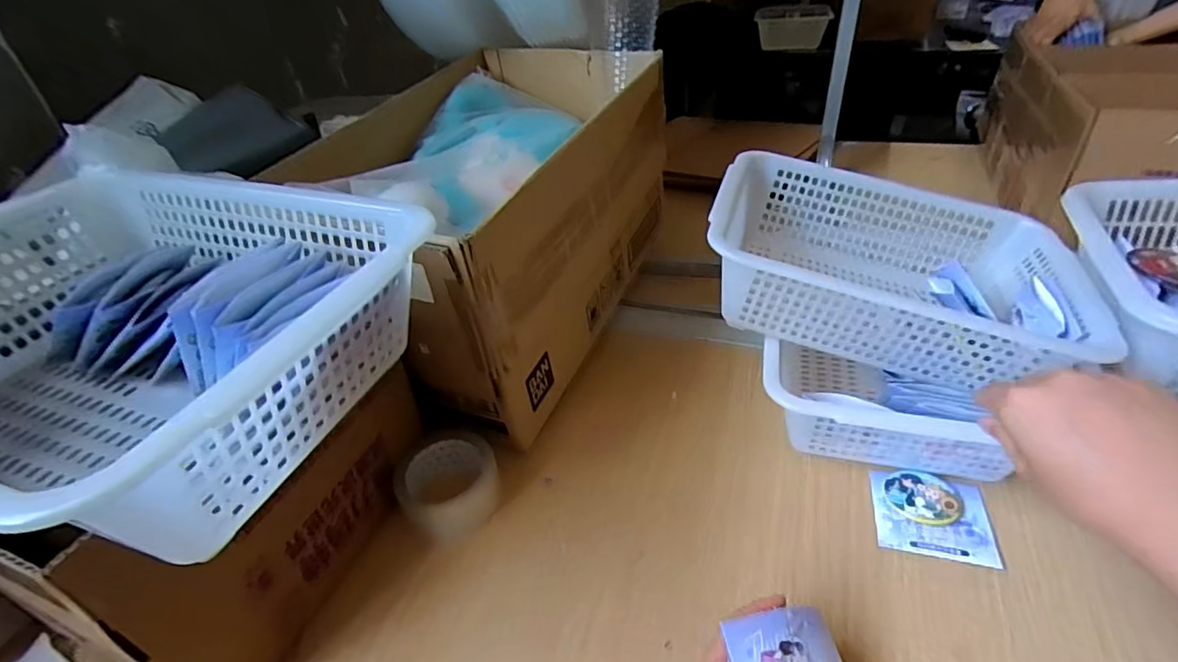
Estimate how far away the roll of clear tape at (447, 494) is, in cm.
54.2
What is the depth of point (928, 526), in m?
0.486
